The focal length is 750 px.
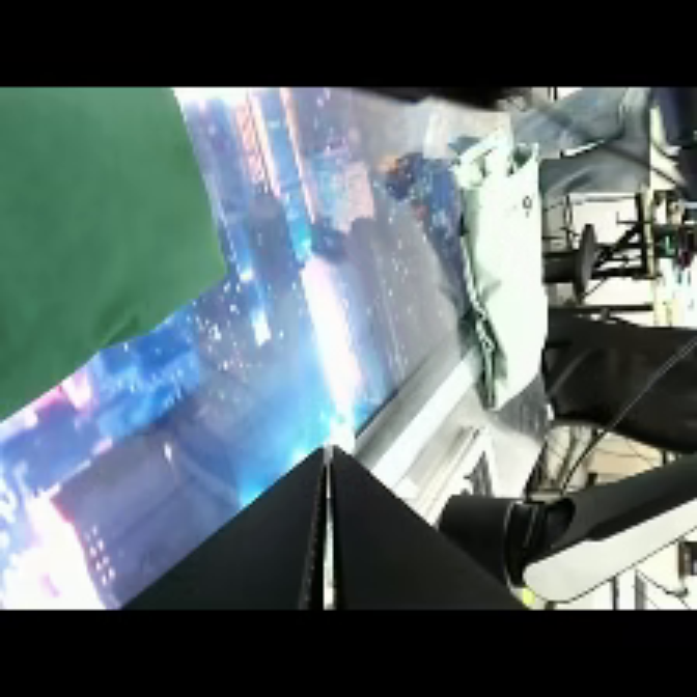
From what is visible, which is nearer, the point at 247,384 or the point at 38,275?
the point at 38,275

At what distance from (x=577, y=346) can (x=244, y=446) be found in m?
1.68

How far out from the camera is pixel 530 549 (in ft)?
2.43

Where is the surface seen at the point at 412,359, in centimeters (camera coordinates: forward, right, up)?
(81.0, 9.4, 0.1)

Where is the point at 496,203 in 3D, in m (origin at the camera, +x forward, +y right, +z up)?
(0.901, 0.206, 0.189)

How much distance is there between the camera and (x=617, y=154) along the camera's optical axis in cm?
222.0

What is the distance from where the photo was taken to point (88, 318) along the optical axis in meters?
0.42

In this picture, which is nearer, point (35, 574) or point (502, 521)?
point (35, 574)

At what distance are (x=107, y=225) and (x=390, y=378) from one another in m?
0.40

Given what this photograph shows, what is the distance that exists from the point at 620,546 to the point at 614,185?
1.84 metres

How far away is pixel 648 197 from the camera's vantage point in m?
2.54

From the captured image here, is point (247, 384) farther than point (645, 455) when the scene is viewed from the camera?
No

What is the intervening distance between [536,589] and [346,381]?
0.936ft

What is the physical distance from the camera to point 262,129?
0.58 m

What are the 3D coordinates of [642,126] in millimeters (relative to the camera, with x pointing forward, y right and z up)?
(2143, 910, 673)

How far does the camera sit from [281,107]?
0.60 m

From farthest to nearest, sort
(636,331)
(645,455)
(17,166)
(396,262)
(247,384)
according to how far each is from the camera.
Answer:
1. (645,455)
2. (636,331)
3. (396,262)
4. (247,384)
5. (17,166)

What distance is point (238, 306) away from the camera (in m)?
0.55

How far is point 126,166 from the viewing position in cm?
44.6

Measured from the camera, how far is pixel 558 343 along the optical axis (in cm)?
208.2

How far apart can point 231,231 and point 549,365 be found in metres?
1.71

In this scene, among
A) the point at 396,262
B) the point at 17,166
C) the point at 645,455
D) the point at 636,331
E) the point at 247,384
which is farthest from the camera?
the point at 645,455

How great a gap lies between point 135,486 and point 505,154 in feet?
2.32
